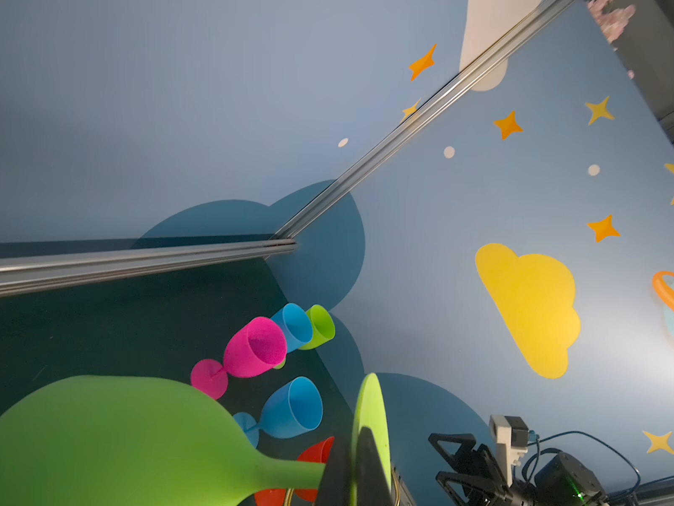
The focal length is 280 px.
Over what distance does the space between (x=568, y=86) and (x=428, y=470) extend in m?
0.99

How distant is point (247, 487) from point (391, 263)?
0.70 m

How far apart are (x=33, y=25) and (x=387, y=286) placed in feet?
2.37

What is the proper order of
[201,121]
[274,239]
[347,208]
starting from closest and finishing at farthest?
[201,121]
[347,208]
[274,239]

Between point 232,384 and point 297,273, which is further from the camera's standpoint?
point 297,273

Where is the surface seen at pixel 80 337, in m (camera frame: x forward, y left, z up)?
(0.418, 0.367, -0.114)

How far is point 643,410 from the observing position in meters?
0.60

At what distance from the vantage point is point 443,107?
695 mm

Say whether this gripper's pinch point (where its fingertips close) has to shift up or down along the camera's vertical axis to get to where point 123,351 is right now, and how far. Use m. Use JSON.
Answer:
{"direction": "down", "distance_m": 0.085}

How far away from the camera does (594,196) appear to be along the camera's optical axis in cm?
61.0

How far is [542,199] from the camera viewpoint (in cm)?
64.6

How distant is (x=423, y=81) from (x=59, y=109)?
56.2 cm

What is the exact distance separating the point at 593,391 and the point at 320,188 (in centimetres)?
83.3

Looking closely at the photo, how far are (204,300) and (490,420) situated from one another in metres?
0.59

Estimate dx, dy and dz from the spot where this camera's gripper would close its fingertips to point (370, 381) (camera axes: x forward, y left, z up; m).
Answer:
(0.046, -0.013, 0.001)

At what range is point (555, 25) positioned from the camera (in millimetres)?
612

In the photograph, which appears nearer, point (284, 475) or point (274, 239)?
point (284, 475)

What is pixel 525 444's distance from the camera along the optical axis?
1.265 ft

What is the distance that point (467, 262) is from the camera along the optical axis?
0.72m

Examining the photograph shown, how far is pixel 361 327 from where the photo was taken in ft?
2.77

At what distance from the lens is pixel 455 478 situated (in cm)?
38.4

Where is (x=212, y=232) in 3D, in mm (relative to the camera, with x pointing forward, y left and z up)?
(648, 272, 36)

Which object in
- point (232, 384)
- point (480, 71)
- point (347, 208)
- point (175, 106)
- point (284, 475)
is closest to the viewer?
point (284, 475)

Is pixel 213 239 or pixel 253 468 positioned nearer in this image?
pixel 253 468

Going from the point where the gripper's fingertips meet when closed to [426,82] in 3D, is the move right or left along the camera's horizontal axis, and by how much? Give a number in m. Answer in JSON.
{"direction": "right", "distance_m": 0.183}

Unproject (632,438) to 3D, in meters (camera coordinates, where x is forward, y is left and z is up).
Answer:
(0.613, -0.717, -0.414)

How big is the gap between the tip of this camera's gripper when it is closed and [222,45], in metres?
0.34
